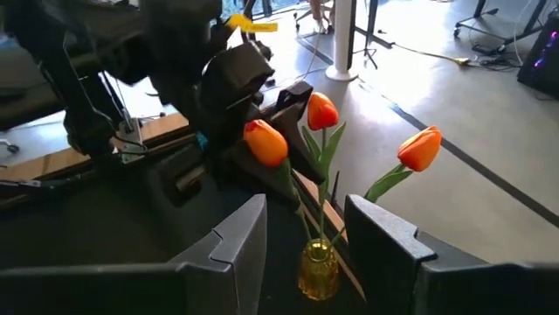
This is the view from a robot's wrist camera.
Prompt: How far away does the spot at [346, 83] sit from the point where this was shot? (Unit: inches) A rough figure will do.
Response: 101 inches.

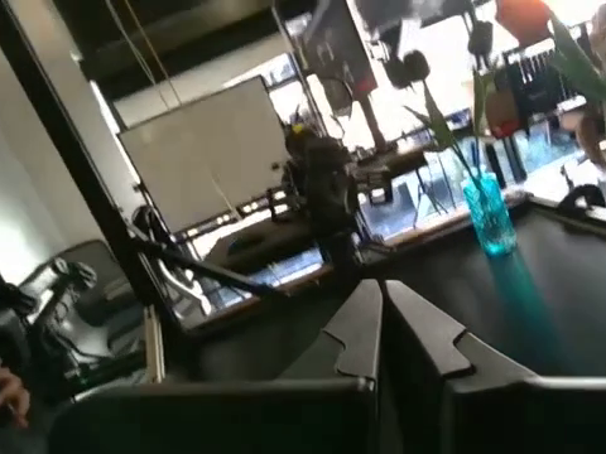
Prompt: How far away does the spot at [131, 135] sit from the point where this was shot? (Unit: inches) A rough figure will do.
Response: 130 inches.

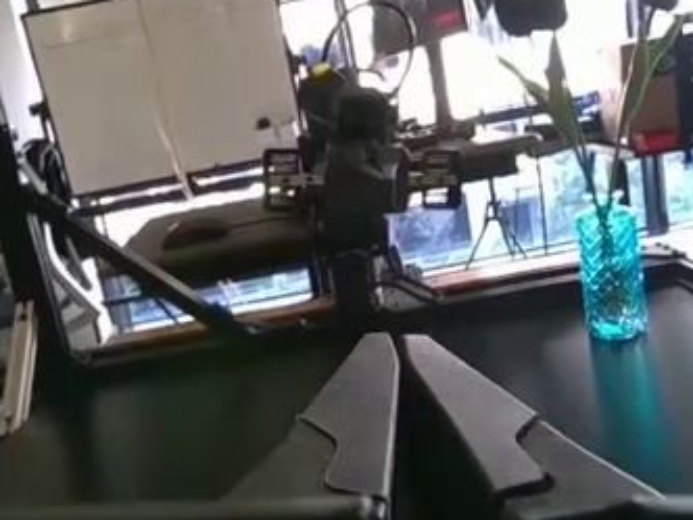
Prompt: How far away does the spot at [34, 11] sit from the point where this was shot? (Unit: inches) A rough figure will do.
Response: 124 inches.

